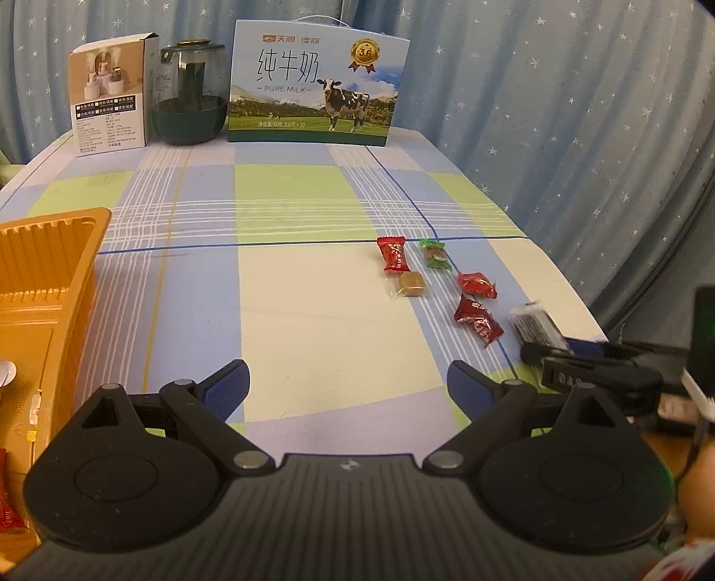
How far back from the lens is the dark jar at pixel (190, 107)? Reply in plain English.
The distance from the camera to the dark jar at pixel (190, 107) is 414 millimeters.
In this picture, how far from the camera is the small white box at pixel (111, 94)? Reply in plain English.
The small white box at pixel (111, 94) appears at a camera distance of 348 millimeters.
Say which is nearer to the lens: the milk carton box at pixel (313, 85) or the surface at (168, 31). Reply in plain English.
Comparing how far the milk carton box at pixel (313, 85) and the surface at (168, 31) are from the camera, the nearer is the milk carton box at pixel (313, 85).
